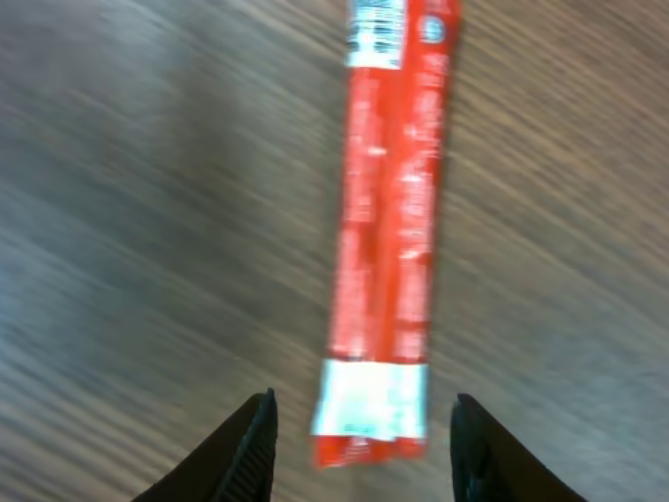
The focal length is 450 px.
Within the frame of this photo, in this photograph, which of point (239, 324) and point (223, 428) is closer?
point (223, 428)

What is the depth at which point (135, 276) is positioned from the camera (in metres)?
0.141

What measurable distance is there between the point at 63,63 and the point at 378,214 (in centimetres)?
10.4

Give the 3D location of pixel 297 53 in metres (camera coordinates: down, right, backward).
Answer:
(-0.059, -0.011, -0.136)

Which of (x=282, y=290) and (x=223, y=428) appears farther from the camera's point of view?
(x=282, y=290)

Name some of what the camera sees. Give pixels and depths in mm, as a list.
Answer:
- long red foil stick packet (382, 239): 135 mm
- wooden tabletop (647, 279): 138 mm

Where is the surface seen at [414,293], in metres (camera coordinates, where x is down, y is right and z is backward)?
(0.013, 0.025, -0.136)

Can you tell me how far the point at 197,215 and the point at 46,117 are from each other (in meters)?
0.053

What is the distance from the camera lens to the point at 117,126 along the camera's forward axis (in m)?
0.139

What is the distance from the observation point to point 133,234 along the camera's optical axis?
0.141 m

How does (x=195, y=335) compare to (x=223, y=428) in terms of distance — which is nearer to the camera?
(x=223, y=428)

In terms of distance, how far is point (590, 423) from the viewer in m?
0.142

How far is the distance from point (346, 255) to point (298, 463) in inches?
2.68

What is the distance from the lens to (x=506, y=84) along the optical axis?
0.136 m

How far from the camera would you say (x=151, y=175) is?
0.458 ft

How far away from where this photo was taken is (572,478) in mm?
143

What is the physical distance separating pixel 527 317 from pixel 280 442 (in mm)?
88

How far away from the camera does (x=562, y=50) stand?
13.5 centimetres
